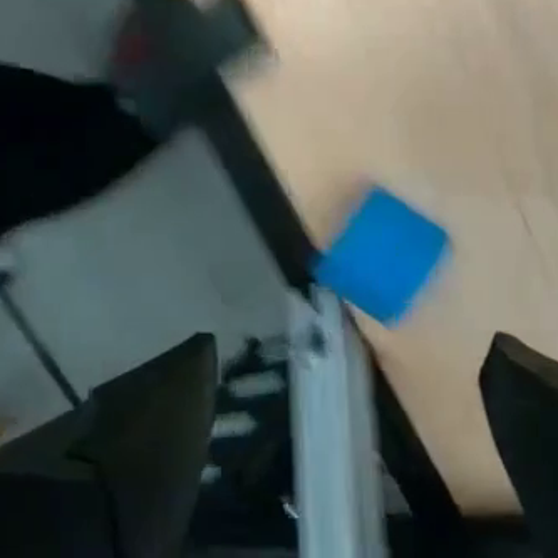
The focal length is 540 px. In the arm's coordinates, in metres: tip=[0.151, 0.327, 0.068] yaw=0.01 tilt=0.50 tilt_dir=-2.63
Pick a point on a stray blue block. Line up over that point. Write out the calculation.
Stray blue block: at (381, 253)
Going straight down, the gripper lands at: (443, 199)
Error right in the image ≈ -0.013 m
Error up in the image ≈ -0.016 m
Image right, in the arm's axes = (cos(yaw), sin(yaw)) = (cos(0.01), sin(0.01)) = (1.000, 0.010)
Image up, in the arm's axes = (-sin(yaw), cos(yaw)) = (-0.010, 1.000)
Move = error right · image right + error up · image up = -0.013 · (1.000, 0.010) + (-0.016) · (-0.010, 1.000) = (-0.013, -0.016) m
Goal = tip + move = (0.151, 0.327) + (-0.013, -0.016) = (0.138, 0.311) m
Distance to move = √((-0.013)² + (-0.016)²) = 0.021 m
Lined up before moving (within 0.02 m)? 0.021 ≥ 0.02, so no
